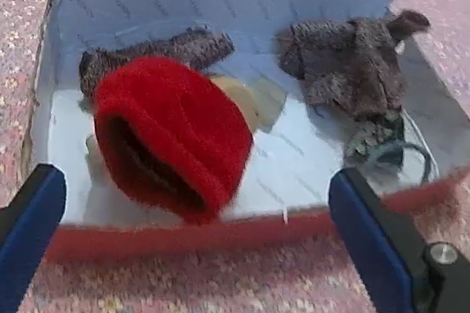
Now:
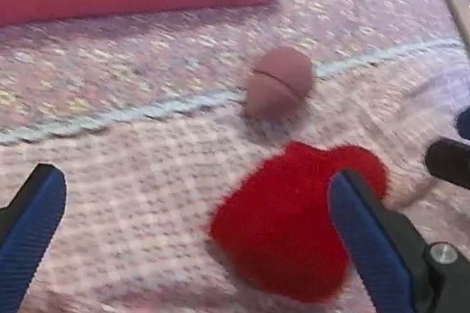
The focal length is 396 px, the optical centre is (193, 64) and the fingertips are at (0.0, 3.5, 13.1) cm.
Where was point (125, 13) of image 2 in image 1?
[318, 235]
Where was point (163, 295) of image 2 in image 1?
out of view
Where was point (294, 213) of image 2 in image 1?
out of view
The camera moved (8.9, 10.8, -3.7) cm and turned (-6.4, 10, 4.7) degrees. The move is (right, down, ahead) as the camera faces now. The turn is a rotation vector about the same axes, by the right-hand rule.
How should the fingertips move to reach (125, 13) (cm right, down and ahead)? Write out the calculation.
Same point in image 1: (318, 235)
Lens distortion: too large to triangulate
Depth ≈ 26.7 cm
Right of the camera = (x − centre x) × depth ÷ focal length = (125 − 193) × 26.7 ÷ 396 = -4.6 cm
Down from the camera = (y − centre y) × depth ÷ focal length = (13 − 64) × 26.7 ÷ 396 = -3.4 cm
Offset = (right, down, depth) − fingertips = (-4.6, -3.4, 26.7) − (0.0, 3.5, 13.1) = (-4.6, -6.9, 13.6) cm
Between the fingers? no
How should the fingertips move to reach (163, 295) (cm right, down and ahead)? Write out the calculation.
Same point in image 1: out of view, so can't triangulate
Depth ≈ 14.3 cm
Right of the camera ≈ -1.3 cm
Down from the camera ≈ 9.5 cm
Offset = (right, down, depth) − fingertips = (-1.3, 9.5, 14.3) − (0.0, 3.5, 13.1) = (-1.3, 6.0, 1.2) cm
Between the fingers? no
